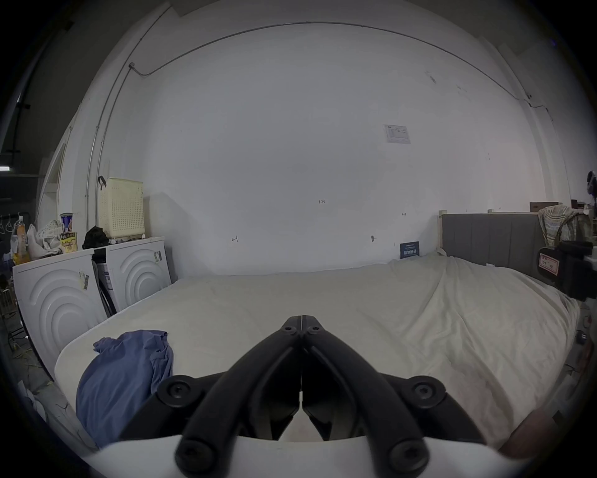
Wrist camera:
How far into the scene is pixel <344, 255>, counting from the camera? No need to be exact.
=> It's 47 in away.
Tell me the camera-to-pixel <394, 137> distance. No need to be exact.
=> Approximately 43 in.
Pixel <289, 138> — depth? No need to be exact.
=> The camera is 45 in from pixel <289, 138>.
